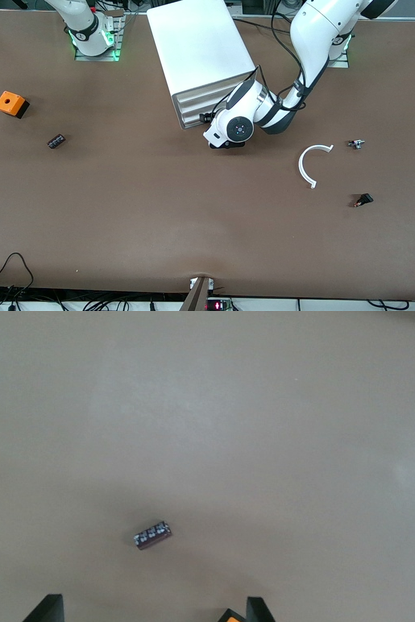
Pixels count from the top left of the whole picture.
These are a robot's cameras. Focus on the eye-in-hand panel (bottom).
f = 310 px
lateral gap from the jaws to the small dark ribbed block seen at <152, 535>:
3.1 centimetres left.
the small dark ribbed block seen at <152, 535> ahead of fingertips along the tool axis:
37.6 centimetres.
